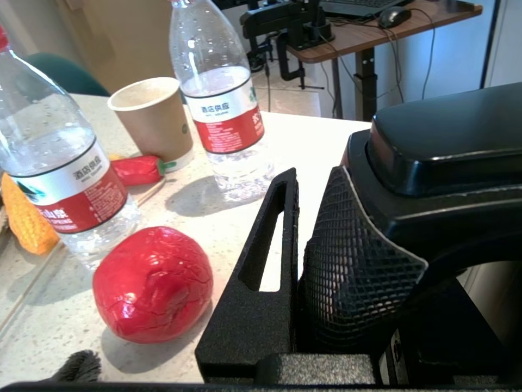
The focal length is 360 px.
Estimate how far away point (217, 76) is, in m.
0.295
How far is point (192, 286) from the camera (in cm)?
24.1
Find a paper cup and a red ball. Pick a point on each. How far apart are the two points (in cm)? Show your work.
Paper cup: pixel (154, 123), depth ≈ 39.4 cm
Red ball: pixel (151, 283), depth ≈ 22.5 cm
Gap in the image plane ≈ 15.5 cm
Depth gap = 39.4 − 22.5 = 16.9 cm
Distance = √(gap in the image plane² + depth gap²) = √(15.5² + 16.9²) = 22.9 cm
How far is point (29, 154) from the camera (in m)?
0.233
